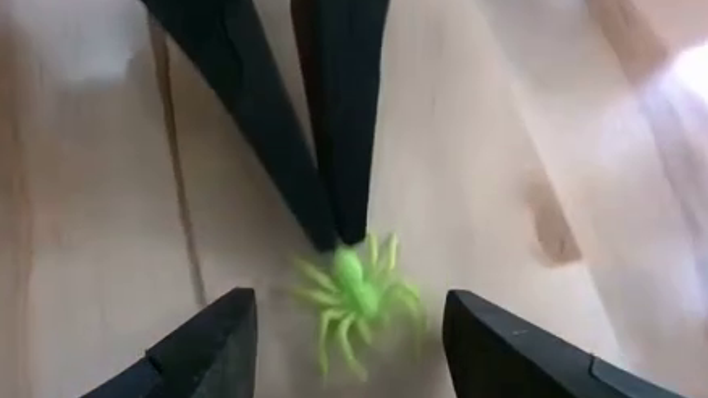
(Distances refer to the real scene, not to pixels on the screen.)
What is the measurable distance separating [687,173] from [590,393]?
0.267 feet

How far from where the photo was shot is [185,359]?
7.0 centimetres

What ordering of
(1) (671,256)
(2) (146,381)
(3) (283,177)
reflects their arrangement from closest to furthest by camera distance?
(2) (146,381) → (3) (283,177) → (1) (671,256)

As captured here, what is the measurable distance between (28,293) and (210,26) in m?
0.058

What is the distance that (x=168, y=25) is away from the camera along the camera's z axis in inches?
3.03

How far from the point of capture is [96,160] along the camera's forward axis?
10.1 centimetres

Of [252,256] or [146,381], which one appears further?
[252,256]

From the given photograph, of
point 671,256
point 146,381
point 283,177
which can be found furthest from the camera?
point 671,256

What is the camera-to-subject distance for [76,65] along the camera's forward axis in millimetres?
108

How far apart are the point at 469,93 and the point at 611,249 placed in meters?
0.046

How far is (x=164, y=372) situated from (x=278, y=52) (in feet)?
0.258

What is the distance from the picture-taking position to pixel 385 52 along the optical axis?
124 mm

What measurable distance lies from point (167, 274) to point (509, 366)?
0.062 metres

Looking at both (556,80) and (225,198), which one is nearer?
(225,198)

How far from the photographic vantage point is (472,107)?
0.122m

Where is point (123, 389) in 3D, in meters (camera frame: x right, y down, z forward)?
(-0.029, 0.024, 0.062)

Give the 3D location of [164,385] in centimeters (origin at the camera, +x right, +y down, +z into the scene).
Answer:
(-2.4, 2.3, 6.3)

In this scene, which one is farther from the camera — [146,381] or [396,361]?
[396,361]

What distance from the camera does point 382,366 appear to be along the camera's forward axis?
0.097 metres

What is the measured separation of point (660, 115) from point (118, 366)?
13.1 cm

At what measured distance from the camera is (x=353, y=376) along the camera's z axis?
9.6 cm

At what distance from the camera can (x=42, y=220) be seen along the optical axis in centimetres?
9.5

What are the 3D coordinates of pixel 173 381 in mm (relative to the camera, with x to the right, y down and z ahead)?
(-23, 23, 64)
